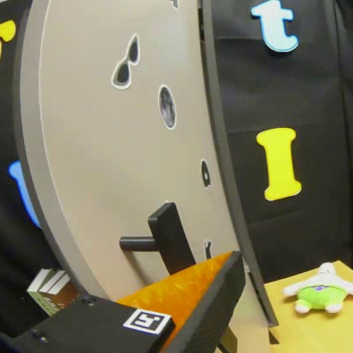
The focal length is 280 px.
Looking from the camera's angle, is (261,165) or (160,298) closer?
(160,298)

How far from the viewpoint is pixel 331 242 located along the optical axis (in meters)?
1.193

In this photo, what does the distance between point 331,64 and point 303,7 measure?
0.360 meters

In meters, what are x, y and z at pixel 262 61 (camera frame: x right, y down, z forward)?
(0.328, -0.545, 1.020)

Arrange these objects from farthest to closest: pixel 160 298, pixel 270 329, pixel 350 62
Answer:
pixel 350 62, pixel 270 329, pixel 160 298

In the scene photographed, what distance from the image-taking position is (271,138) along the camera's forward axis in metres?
1.088

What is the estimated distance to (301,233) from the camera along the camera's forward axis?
1181mm

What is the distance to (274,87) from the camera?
104.4 centimetres

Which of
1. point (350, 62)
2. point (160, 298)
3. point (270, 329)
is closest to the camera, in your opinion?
point (160, 298)

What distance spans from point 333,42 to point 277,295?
1.268 metres

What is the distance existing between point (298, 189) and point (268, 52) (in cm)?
69.8

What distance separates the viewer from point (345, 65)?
101.0 centimetres

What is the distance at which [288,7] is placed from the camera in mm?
982

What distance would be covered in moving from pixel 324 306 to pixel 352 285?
121 millimetres

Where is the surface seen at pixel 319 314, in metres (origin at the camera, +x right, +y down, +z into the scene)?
(0.333, 0.460, 0.625)

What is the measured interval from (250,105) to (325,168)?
0.476 metres

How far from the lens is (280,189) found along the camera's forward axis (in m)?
1.134

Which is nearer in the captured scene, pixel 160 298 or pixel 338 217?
pixel 160 298

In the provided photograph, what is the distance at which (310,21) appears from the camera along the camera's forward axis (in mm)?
994

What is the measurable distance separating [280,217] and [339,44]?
0.982 m

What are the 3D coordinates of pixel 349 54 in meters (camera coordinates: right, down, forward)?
(0.740, -0.638, 0.960)

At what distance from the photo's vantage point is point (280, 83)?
3.419 feet
